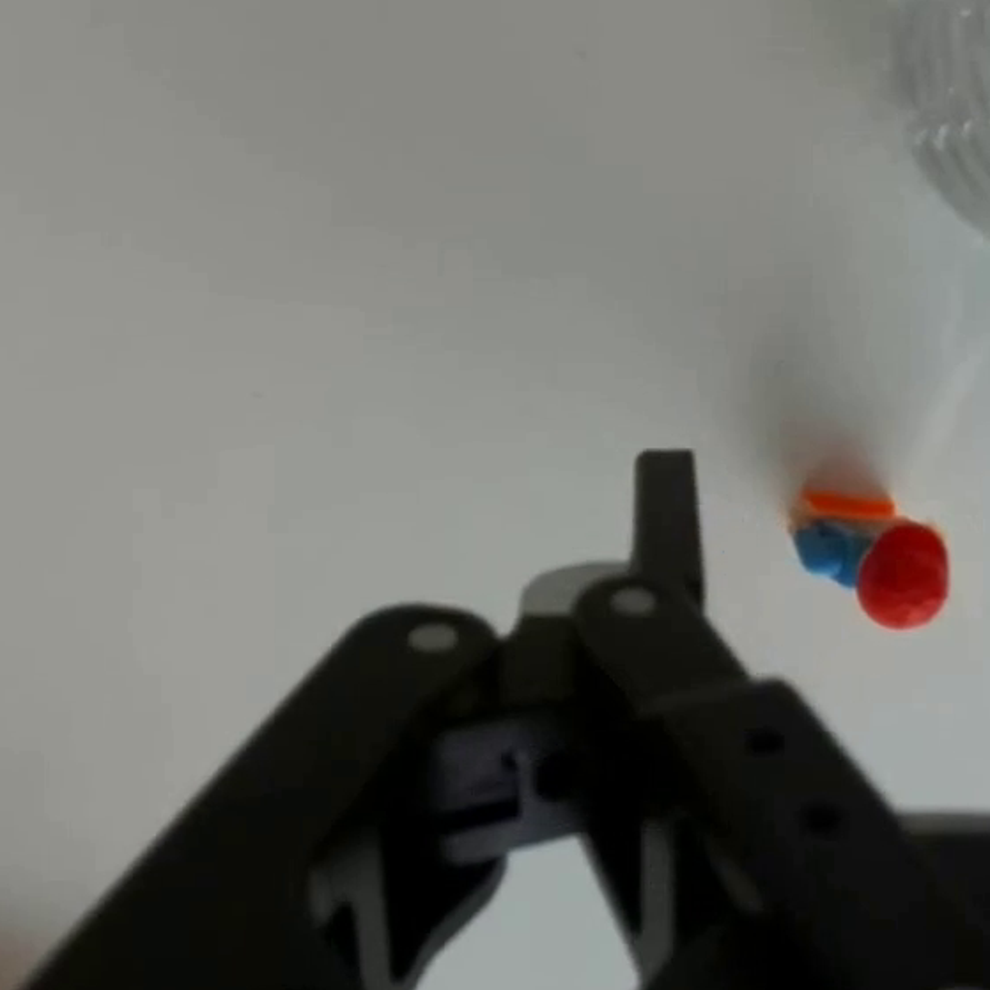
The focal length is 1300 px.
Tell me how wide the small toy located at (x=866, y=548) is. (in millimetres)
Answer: 13 mm.
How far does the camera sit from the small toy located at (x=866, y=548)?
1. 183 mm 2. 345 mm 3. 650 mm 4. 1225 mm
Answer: 1
